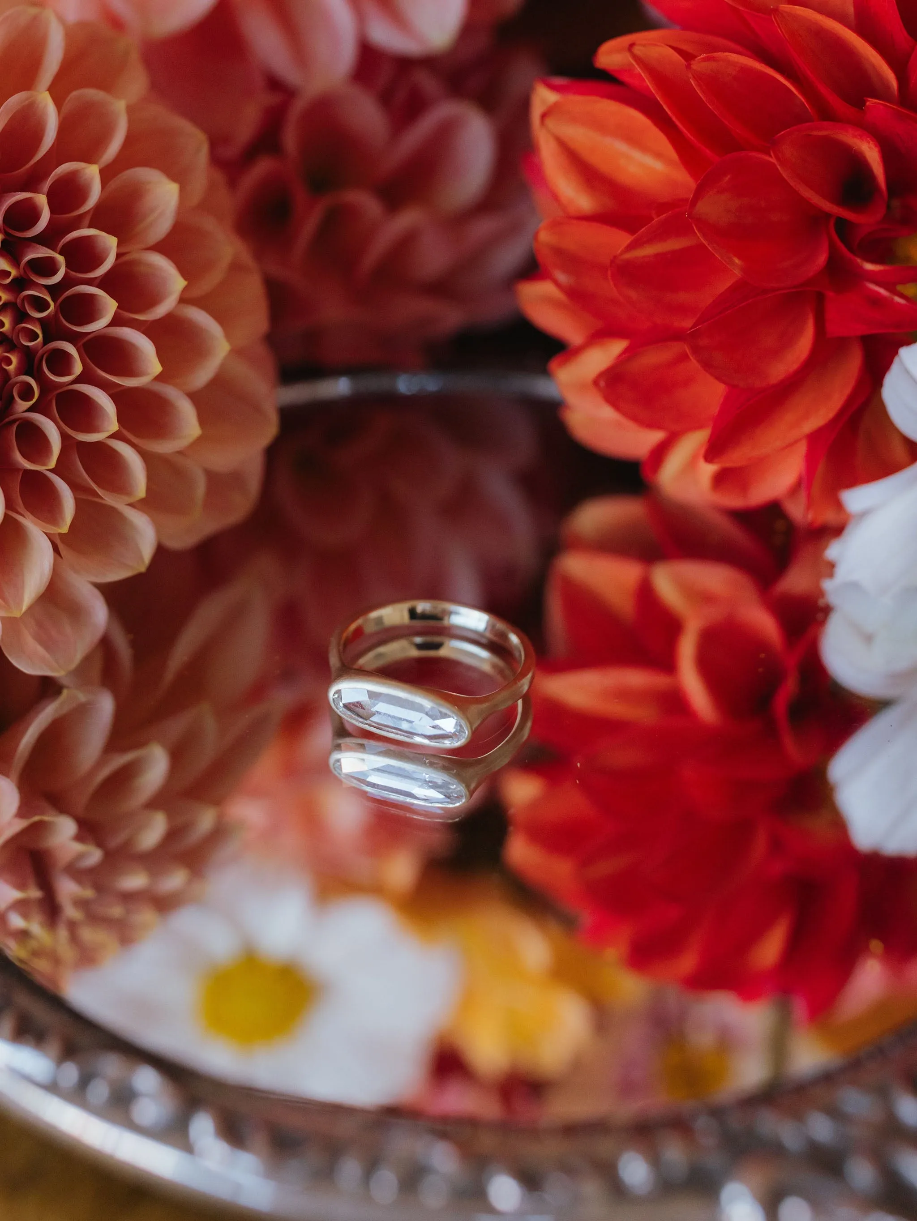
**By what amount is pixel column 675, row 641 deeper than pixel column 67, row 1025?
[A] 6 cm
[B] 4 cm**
B

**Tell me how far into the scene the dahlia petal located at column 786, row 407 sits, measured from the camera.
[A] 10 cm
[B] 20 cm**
B

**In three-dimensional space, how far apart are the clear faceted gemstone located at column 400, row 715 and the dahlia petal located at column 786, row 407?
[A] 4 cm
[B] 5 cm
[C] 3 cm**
B

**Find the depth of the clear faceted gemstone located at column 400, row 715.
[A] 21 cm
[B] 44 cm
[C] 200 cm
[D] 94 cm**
A

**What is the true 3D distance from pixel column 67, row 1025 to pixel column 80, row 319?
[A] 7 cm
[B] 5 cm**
A

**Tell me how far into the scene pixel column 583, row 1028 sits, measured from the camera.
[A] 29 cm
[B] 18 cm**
B

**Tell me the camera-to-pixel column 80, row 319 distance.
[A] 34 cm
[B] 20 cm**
B

